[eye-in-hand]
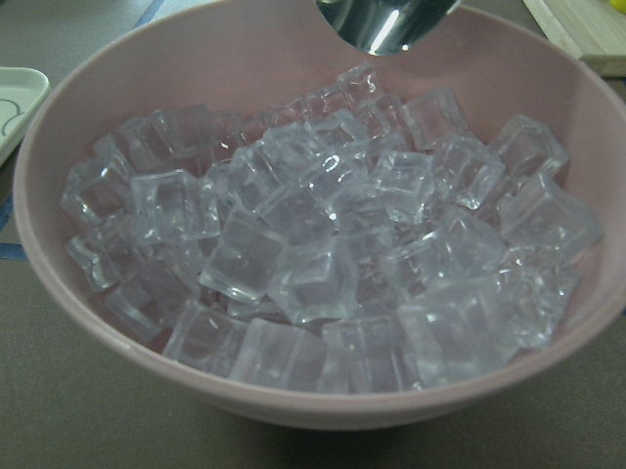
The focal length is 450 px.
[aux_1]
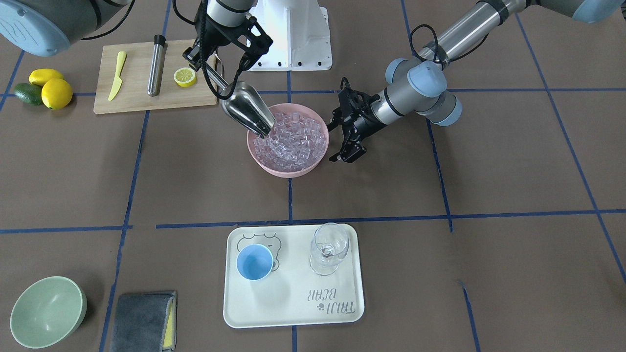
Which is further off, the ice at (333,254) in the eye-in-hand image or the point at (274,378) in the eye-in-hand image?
The ice at (333,254) in the eye-in-hand image
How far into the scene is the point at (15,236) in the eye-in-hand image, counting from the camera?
247 millimetres
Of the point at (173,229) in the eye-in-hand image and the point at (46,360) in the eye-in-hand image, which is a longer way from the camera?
The point at (46,360) in the eye-in-hand image
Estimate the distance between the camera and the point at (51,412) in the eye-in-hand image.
187 millimetres
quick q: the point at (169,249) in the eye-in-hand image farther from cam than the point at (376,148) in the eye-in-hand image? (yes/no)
No
